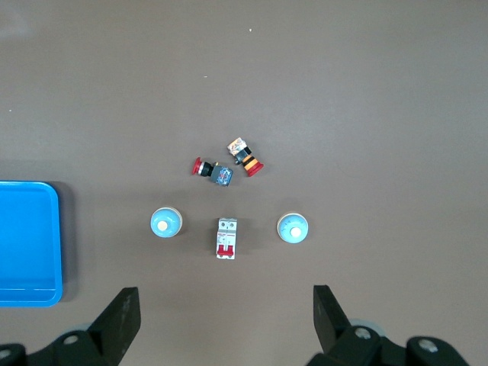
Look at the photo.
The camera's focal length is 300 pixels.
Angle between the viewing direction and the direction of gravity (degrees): 6
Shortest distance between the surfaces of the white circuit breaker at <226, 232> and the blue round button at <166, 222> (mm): 77
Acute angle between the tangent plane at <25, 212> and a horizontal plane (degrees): 1
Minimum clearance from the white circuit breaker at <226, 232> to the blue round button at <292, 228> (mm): 82
